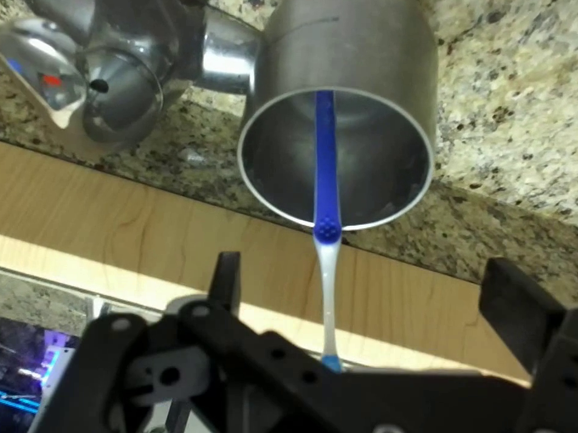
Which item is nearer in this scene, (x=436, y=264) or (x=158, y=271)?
(x=158, y=271)

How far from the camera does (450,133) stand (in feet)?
0.944

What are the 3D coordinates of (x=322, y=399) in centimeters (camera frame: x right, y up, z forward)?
(0.6, -3.2, 7.7)

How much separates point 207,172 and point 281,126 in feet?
0.235

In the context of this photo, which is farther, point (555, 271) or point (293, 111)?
point (555, 271)

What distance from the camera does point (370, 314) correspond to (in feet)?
0.792

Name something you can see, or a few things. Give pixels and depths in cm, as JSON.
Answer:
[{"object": "cup", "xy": [368, 47], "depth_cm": 16.8}, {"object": "toothbrush", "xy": [326, 163], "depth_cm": 20.7}]

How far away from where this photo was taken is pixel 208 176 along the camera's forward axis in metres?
0.277

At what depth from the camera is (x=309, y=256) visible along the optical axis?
253 mm

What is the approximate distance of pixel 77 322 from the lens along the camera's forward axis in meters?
0.659

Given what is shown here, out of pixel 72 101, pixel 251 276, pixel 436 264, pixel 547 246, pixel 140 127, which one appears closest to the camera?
pixel 72 101

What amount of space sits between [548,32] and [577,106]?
0.173 feet

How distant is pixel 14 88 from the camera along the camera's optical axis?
27.6 cm

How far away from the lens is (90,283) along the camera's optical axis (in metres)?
0.220

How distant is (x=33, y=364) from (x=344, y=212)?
1008mm

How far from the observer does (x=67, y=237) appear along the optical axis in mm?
222

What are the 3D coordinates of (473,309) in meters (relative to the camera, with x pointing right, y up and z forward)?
(0.108, -0.055, 0.262)

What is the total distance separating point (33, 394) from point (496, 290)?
4.347 feet
